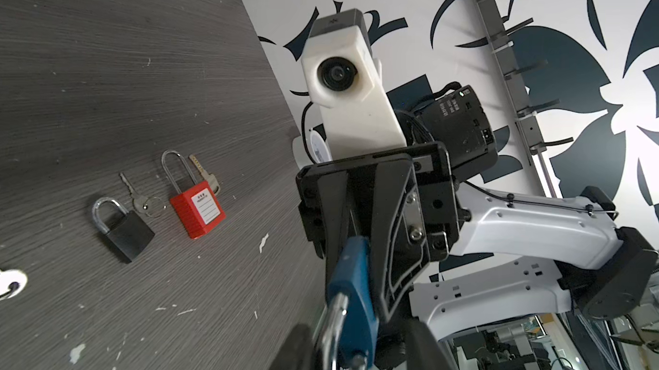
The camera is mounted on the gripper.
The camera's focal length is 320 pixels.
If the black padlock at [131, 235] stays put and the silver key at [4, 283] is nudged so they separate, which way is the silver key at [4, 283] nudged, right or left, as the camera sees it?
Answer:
left
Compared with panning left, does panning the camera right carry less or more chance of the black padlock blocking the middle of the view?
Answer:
less
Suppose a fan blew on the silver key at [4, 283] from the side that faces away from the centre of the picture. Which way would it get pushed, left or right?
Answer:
right
